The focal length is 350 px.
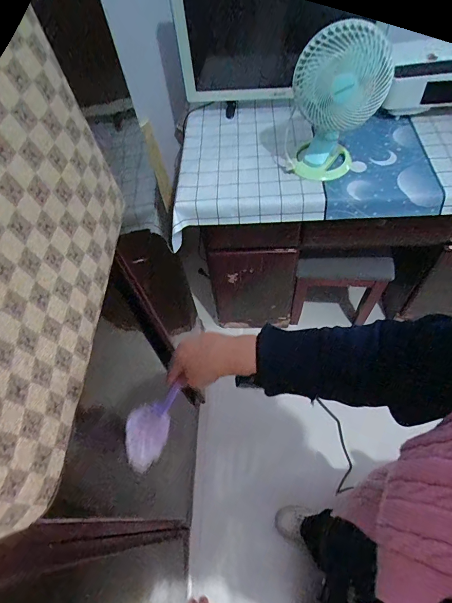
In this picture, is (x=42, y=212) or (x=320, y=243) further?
(x=320, y=243)

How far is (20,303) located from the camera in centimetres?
22.4

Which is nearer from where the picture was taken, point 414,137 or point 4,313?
point 4,313

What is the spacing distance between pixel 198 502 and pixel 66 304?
50.24 inches

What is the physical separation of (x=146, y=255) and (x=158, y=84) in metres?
0.657

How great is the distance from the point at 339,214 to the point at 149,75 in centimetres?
91.2

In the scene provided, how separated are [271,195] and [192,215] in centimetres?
23.4

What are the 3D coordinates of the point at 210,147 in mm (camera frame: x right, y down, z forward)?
(-52, -507, 1151)

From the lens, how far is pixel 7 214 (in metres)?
0.220

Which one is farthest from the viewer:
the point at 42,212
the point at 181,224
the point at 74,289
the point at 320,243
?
the point at 320,243

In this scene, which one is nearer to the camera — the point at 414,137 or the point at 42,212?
the point at 42,212

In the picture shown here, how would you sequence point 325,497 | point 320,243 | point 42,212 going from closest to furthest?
point 42,212
point 320,243
point 325,497

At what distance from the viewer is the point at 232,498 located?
133.9 cm

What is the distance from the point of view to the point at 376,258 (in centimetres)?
125.1

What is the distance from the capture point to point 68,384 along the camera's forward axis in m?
0.250

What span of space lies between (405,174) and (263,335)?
2.660 feet

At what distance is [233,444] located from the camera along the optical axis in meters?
1.395

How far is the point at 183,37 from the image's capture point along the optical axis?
41.28 inches

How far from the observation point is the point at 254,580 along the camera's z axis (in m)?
1.213

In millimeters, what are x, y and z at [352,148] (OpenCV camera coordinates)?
(391, -474, 1079)

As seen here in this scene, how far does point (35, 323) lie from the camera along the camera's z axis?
233 mm

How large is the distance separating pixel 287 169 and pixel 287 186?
76 mm

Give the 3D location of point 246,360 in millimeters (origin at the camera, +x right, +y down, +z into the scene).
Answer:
(27, 76, 453)
